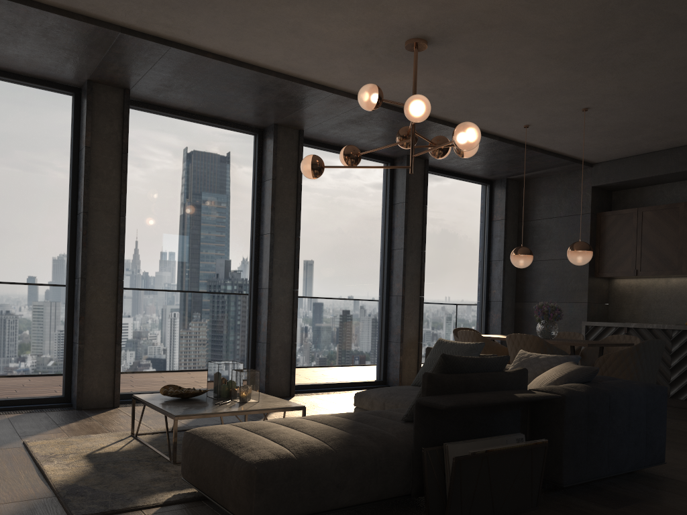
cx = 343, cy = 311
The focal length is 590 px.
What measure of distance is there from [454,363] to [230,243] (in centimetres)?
399

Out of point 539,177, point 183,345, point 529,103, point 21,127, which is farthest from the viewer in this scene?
point 539,177

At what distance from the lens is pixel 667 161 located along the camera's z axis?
7081mm

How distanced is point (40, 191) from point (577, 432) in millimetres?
4953

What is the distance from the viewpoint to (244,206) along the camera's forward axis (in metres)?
6.61

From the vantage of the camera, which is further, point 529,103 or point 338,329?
point 338,329

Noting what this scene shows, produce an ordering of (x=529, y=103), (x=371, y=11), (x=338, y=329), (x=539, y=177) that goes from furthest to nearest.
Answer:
(x=539, y=177) > (x=338, y=329) > (x=529, y=103) > (x=371, y=11)

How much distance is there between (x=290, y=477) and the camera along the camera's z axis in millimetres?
2549

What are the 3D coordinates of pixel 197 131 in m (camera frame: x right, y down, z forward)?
(-1.55, -1.91, 6.29)

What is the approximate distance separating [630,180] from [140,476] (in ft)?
22.3

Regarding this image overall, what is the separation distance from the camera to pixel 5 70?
5240 millimetres

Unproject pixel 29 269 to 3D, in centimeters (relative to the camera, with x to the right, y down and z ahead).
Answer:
(-287, -38, 541)

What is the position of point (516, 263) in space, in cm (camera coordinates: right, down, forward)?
(186, -51, 635)

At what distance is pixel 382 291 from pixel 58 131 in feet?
13.5

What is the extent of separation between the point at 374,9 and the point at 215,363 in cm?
270

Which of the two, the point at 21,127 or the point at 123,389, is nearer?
the point at 21,127

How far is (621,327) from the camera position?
7.40 m

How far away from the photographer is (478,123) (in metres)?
6.37

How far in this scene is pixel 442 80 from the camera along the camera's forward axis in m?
5.25

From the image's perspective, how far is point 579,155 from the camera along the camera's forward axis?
7491 mm

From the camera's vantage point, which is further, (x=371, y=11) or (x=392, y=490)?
(x=371, y=11)

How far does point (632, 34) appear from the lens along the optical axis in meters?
4.28

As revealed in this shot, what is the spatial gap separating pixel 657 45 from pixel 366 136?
10.4 feet
